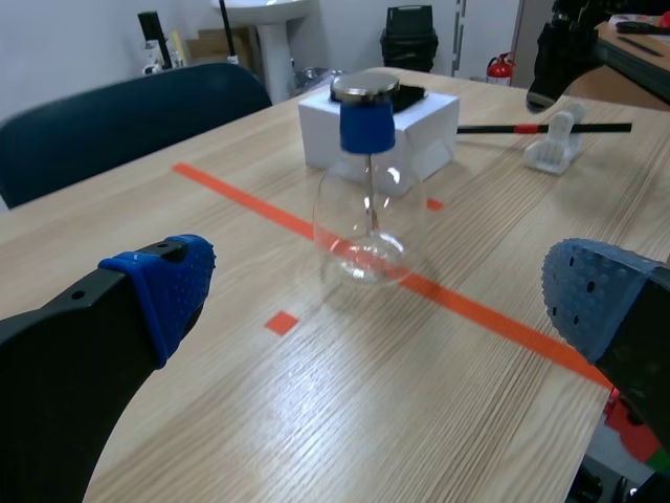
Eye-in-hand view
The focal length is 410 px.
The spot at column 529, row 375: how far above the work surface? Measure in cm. Around 0.0 cm
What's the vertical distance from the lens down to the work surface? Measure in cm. Around 23.5 cm
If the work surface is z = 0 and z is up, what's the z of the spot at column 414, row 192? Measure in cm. Around 7.9 cm
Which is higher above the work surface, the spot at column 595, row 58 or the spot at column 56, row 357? The spot at column 56, row 357
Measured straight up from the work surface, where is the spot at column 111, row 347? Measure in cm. Around 17.4 cm
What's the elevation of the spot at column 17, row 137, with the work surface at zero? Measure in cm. Around 5.4 cm
